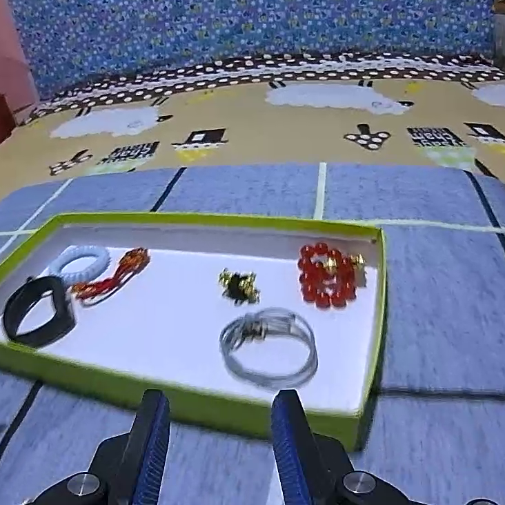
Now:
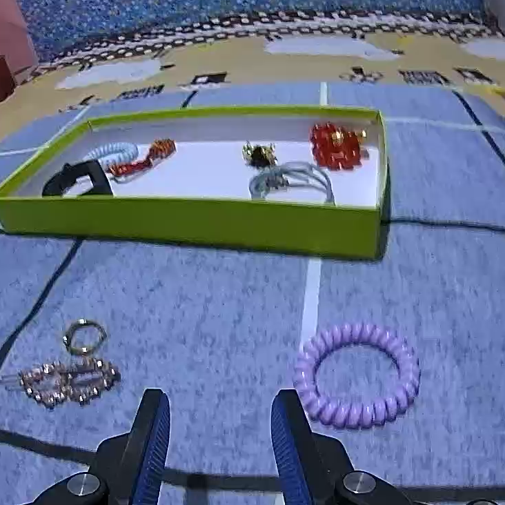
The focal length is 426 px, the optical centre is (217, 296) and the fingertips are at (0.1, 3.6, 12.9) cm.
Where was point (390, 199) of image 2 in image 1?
[384, 357]
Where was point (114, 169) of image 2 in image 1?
[80, 288]
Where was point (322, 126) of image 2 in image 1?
[313, 247]
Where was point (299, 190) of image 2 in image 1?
[278, 340]
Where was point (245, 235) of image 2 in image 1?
[209, 407]
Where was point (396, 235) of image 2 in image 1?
[382, 416]
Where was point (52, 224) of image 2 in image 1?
[9, 364]
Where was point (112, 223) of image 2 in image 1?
[67, 379]
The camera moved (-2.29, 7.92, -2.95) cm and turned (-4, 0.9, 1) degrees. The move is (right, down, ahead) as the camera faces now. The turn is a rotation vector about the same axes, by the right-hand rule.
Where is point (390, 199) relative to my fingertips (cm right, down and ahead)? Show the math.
Same point in image 1: (384, 357)
Lens distortion: too large to triangulate
Depth ≈ 25.6 cm
Right of the camera ≈ 11.3 cm
Down from the camera ≈ -6.4 cm
Offset = (right, down, depth) − fingertips = (11.3, -6.4, 25.6) − (0.1, 3.6, 12.9) = (11.2, -10.0, 12.7) cm
Between the fingers? no
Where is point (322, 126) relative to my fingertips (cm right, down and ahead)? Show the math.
Same point in image 1: (313, 247)
Lens distortion: too large to triangulate
Depth ≈ 30.7 cm
Right of the camera ≈ 8.2 cm
Down from the camera ≈ -13.3 cm
Offset = (right, down, depth) − fingertips = (8.2, -13.3, 30.7) − (0.1, 3.6, 12.9) = (8.1, -16.9, 17.8) cm
Between the fingers? no
